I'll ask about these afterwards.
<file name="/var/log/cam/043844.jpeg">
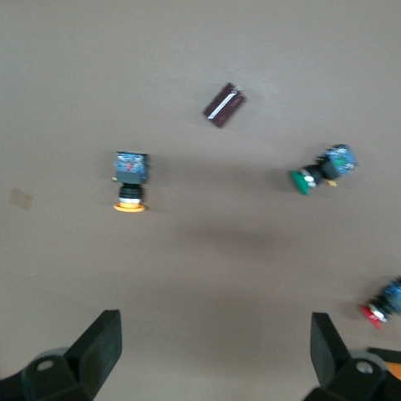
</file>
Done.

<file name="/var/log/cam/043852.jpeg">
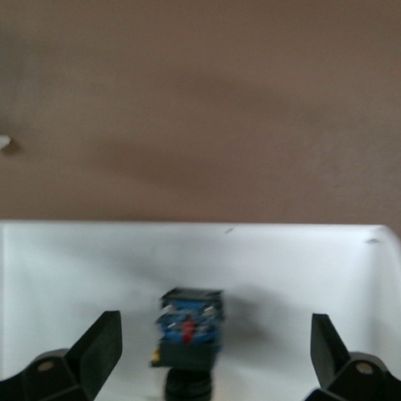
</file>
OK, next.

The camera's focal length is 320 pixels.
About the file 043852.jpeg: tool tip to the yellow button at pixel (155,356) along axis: 0.021 meters
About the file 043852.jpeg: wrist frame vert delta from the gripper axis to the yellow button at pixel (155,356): Down by 0.034 meters
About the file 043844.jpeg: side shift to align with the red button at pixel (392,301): Right by 0.228 meters
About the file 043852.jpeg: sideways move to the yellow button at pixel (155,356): Left by 0.039 meters
